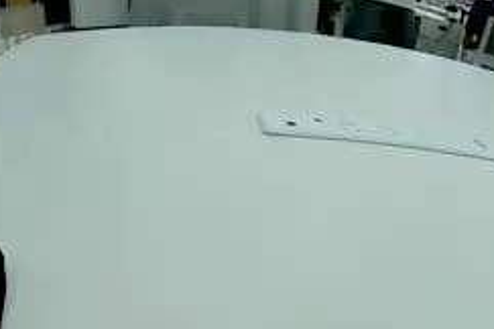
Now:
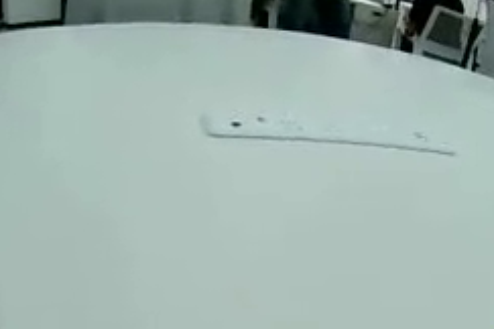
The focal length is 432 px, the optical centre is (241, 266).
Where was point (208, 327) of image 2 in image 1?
[240, 320]
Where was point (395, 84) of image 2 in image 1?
[454, 93]
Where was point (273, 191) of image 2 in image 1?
[322, 190]
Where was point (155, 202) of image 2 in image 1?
[200, 194]
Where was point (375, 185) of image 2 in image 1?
[428, 189]
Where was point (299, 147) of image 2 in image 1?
[353, 148]
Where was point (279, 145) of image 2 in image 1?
[333, 145]
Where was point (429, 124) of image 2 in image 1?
[489, 134]
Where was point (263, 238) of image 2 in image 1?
[307, 235]
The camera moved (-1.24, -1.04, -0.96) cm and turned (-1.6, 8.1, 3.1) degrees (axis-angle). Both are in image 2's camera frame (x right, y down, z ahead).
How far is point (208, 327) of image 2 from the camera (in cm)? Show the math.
Match in image 1: (240, 320)
Lens distortion: small
Without the rotation = (240, 320) rotated by (1.6, -8.1, -3.1) degrees = (181, 310)
Parallax in x = 181 − 208 = -27 px
Pixels from centre = 181 − 241 = -60 px
Depth = (focal length × move right − pixels from centre × move ahead) ÷ parallax = (432 × (-1.24) − (-60) × (-0.96)) ÷ (-27) = (-535.68 − 57.6) ÷ (-27) = -593.28 ÷ (-27) = 22.0 cm
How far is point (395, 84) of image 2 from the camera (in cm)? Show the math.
Match in image 1: (454, 93)
Lens distortion: too large to triangulate
Depth by eye ≈ 66.0 cm
